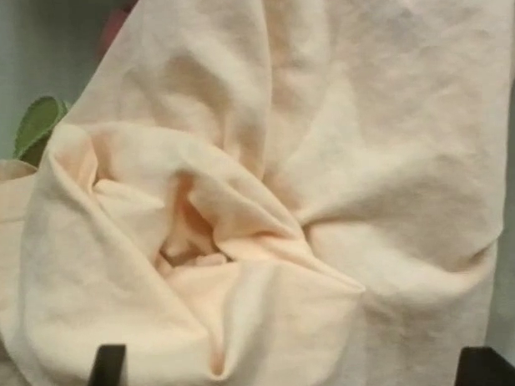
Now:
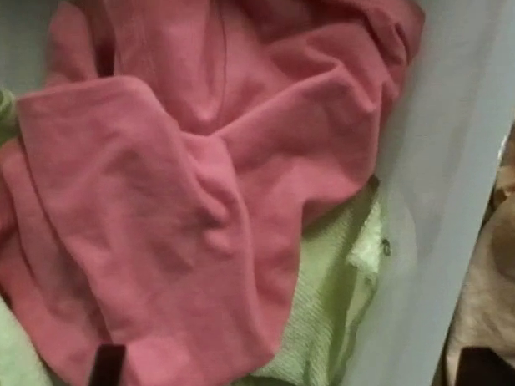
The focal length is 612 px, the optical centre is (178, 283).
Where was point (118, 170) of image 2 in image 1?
hidden
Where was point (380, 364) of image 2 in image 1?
out of view
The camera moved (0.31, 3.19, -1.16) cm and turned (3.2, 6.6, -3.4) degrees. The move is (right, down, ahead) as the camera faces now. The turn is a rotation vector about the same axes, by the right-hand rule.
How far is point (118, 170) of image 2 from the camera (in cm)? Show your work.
Same point in image 1: hidden, so can't triangulate
Depth by eye ≈ 26.3 cm
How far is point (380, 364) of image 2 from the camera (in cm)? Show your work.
Same point in image 1: out of view, so can't triangulate
Depth by eye ≈ 26.7 cm
